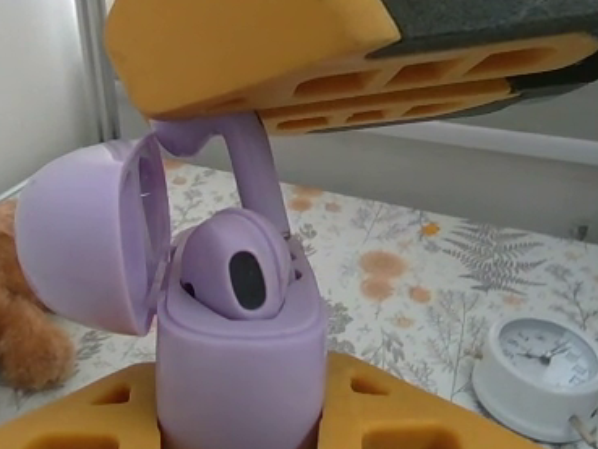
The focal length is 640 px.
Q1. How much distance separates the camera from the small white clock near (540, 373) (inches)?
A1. 17.4 in

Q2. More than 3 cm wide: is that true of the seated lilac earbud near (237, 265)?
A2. no

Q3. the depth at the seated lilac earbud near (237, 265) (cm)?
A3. 7.1 cm

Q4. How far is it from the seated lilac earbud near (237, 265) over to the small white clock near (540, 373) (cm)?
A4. 45.2 cm

